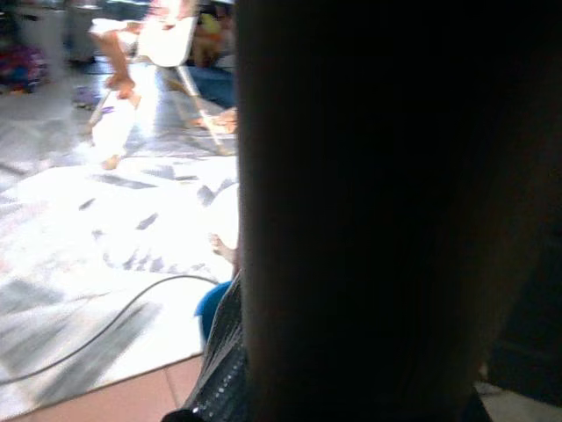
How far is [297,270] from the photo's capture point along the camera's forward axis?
0.199 ft

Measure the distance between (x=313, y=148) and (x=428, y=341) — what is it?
0.128 ft

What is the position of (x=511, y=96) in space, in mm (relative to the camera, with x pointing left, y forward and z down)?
(-33, 50, -16)

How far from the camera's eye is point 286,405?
7.0 cm

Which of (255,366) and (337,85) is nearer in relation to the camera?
(337,85)

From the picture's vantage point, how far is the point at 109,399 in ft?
2.718

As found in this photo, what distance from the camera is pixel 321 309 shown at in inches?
2.40

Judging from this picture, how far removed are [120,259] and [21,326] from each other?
33.0 cm

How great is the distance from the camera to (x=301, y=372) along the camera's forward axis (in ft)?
0.217

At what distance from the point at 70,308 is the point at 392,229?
1.174m

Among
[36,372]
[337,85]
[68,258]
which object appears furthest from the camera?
[68,258]

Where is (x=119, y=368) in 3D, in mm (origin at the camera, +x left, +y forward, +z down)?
(399, 892, 405)

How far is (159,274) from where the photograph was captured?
1.182 meters

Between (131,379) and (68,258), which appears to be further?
(68,258)

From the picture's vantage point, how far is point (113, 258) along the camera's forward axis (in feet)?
3.973

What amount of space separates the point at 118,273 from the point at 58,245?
259mm

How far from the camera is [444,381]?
6.5cm

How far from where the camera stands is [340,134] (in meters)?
0.052

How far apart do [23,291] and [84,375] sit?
1.193 feet

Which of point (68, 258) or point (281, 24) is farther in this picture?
point (68, 258)

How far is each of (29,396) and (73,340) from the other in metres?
0.149

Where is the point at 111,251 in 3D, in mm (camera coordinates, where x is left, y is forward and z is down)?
(582, 1239, 152)

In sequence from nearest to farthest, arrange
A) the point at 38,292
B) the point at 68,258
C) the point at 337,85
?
the point at 337,85 < the point at 38,292 < the point at 68,258
